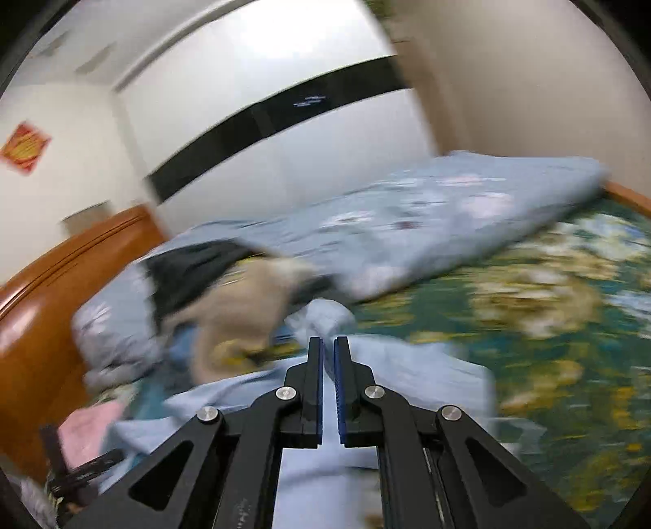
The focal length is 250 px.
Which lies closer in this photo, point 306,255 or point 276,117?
point 306,255

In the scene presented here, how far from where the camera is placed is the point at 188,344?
1.255 feet

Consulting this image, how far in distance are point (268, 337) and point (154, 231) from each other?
1.500 m

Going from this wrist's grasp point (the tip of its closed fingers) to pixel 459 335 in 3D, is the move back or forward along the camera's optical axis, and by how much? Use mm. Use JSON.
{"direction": "forward", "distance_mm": 155}

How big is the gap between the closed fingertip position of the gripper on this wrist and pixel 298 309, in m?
0.327

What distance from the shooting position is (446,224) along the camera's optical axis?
1.402ft

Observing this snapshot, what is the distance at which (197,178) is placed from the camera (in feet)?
5.133

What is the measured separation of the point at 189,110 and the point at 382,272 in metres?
1.863

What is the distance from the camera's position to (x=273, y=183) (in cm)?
160.9

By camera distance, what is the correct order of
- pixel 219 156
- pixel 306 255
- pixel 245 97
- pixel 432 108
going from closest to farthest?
pixel 306 255 → pixel 245 97 → pixel 219 156 → pixel 432 108

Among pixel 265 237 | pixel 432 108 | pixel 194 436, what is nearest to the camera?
pixel 194 436

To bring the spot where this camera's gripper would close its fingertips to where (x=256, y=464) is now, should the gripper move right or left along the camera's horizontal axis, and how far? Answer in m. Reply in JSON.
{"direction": "left", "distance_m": 0.019}

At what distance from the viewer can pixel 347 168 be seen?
1.563m

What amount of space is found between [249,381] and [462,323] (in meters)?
0.291

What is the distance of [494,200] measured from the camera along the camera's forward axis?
41.5cm

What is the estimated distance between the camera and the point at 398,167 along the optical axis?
5.068ft

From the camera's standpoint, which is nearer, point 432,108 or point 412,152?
point 412,152

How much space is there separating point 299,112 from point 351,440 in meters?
1.765

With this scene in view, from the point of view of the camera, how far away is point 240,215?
170.4cm

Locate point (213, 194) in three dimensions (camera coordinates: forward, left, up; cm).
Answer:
(162.3, 81.4, 62.4)

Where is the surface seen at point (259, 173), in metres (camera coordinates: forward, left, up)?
(1.575, 0.451, 0.729)

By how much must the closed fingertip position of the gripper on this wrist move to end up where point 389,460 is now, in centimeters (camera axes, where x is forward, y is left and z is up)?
(-7.8, -1.6, -1.1)

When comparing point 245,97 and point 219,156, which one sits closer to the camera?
point 245,97

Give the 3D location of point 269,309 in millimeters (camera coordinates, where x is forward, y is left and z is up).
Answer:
(432, 98, -54)

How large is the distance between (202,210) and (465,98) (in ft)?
9.359

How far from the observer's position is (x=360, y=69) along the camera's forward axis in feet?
4.046

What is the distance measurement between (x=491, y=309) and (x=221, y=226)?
4.831ft
